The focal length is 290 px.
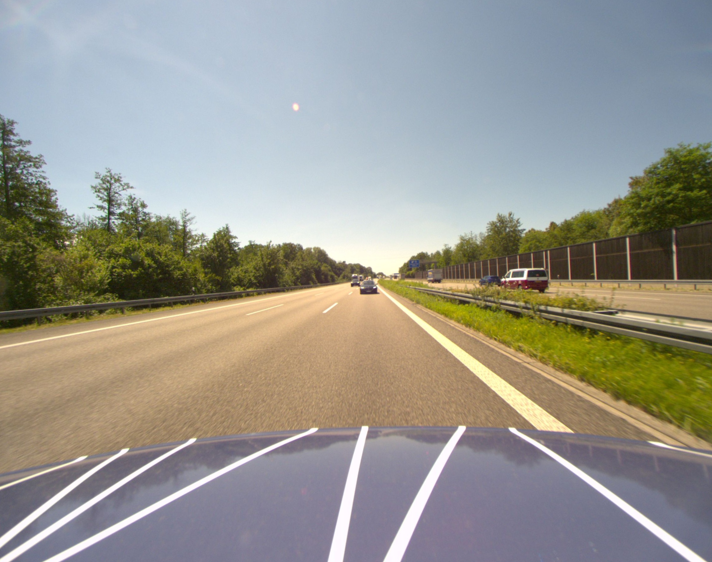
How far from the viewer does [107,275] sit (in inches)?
770

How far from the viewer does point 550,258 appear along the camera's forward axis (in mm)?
37883

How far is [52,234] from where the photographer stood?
95.3ft

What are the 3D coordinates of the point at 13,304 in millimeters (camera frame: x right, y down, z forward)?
(-15644, 1076, 13643)

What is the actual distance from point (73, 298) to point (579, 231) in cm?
7299

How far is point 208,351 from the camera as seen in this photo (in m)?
7.18

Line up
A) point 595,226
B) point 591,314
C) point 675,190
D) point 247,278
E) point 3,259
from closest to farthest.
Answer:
point 591,314 → point 3,259 → point 675,190 → point 247,278 → point 595,226

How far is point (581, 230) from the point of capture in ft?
182

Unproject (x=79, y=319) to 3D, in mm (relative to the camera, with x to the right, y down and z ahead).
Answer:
(-14469, 2030, 15528)

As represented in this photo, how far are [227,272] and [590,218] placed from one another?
65719mm

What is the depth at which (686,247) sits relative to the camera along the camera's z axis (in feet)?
69.6

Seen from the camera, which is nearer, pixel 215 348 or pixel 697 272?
pixel 215 348

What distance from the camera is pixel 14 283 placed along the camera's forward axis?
48.3 ft

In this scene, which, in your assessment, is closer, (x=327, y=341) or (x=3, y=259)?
(x=327, y=341)

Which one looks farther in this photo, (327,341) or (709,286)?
(709,286)

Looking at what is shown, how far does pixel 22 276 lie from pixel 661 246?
141 ft

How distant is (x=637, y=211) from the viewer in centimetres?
2385

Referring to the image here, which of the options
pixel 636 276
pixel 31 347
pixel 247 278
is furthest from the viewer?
pixel 247 278

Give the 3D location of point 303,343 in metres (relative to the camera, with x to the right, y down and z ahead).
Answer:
(-1.42, 1.69, 7.80)

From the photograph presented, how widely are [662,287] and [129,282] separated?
4155 cm

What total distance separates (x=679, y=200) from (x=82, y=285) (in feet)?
150

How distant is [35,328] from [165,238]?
54.7 metres

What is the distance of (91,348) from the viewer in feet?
26.7
